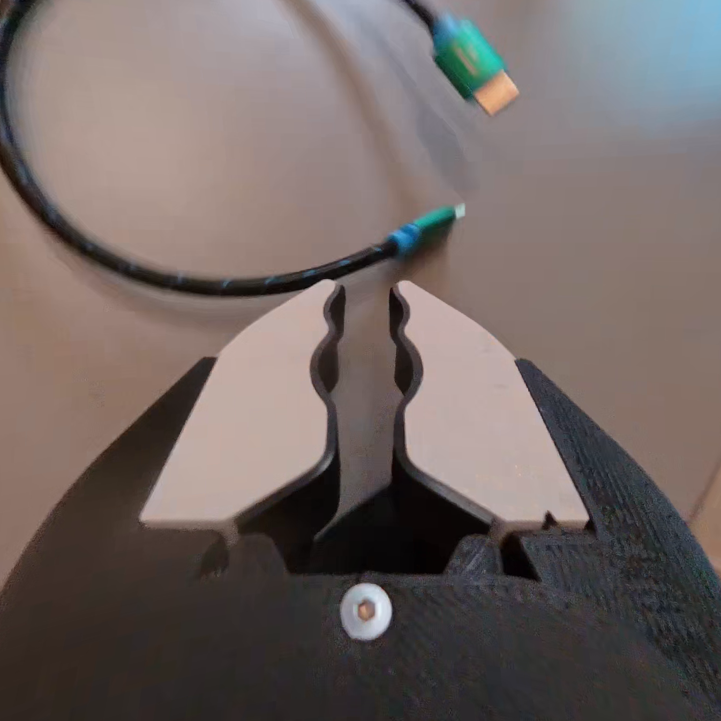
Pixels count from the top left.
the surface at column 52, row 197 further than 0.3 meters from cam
no
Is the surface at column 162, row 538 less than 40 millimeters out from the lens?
no
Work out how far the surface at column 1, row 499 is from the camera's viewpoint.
About 13.8 centimeters.
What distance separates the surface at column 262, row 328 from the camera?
10.4 centimeters.
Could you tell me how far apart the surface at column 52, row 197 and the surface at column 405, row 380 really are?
Estimated: 13.7 centimeters.
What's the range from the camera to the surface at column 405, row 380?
The depth is 10.4 centimeters.
